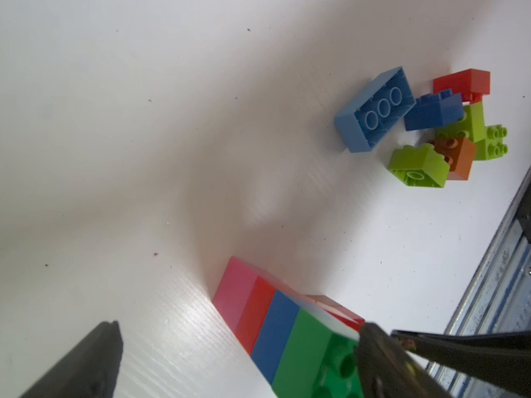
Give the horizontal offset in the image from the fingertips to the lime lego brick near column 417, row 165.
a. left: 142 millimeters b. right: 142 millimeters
b.
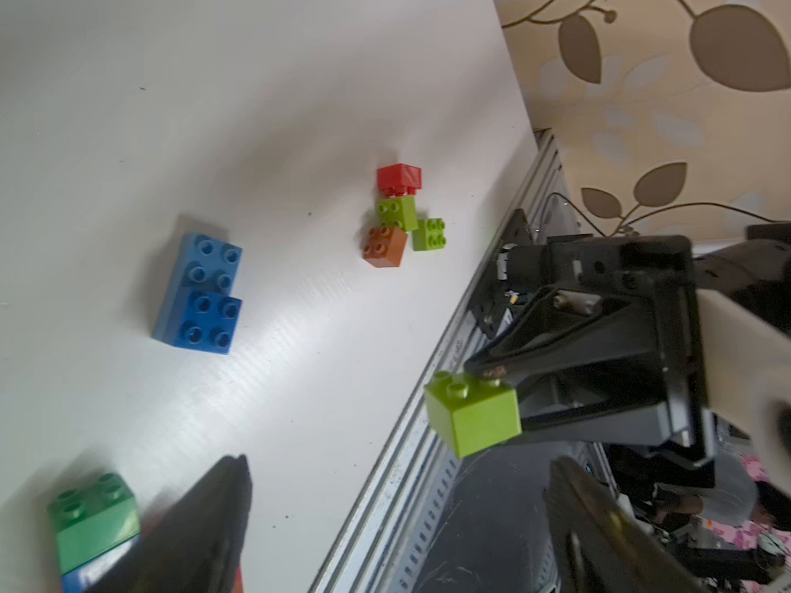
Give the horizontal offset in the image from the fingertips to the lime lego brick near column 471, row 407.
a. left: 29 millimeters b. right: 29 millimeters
b.
